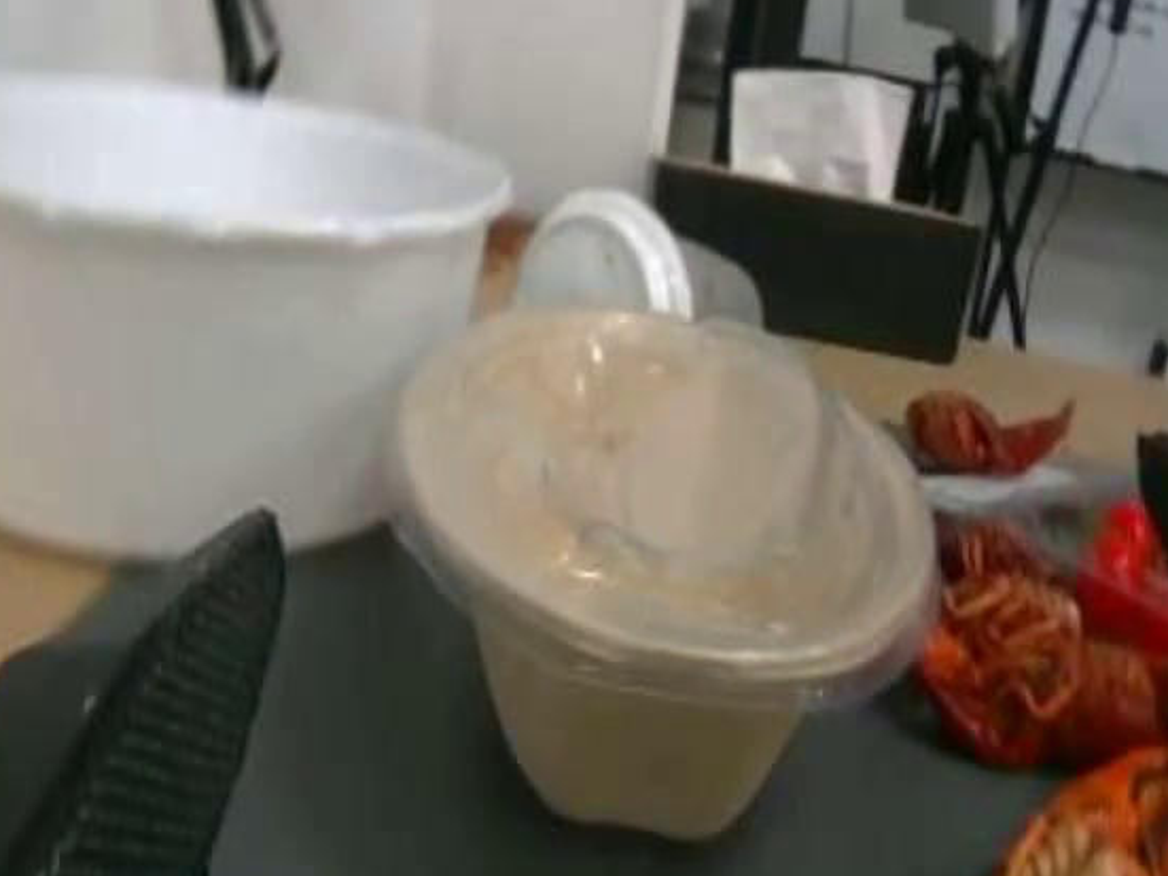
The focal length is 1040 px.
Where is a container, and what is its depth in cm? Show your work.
Pixel: (685, 452)
Opposite edges: (563, 312), (782, 750)
Size in the image = sqrt((782 - 563)^2 + (750 - 312)^2) = 490 px
True size ≈ 15.3 cm
Distance from the camera = focal length * true size / size in the image = 1040 * 15.3 / 490 = 32.5 cm
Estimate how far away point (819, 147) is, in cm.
74.2
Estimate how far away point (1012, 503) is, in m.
0.48
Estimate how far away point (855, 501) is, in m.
0.27
